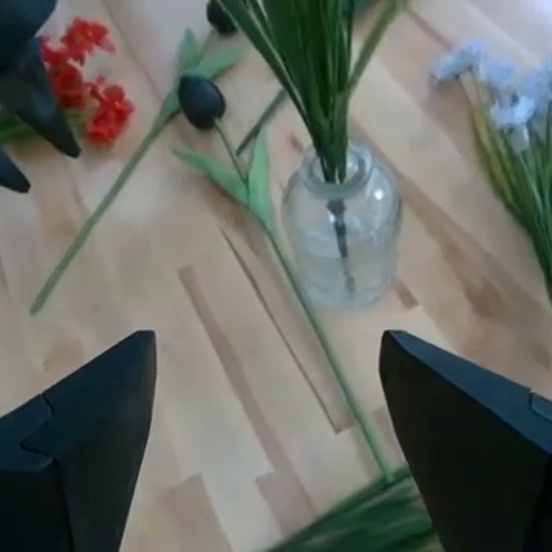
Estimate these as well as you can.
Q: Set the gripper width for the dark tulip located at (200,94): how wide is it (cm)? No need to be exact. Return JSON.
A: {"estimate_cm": 3}
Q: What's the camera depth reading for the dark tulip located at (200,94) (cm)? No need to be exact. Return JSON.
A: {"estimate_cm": 39}
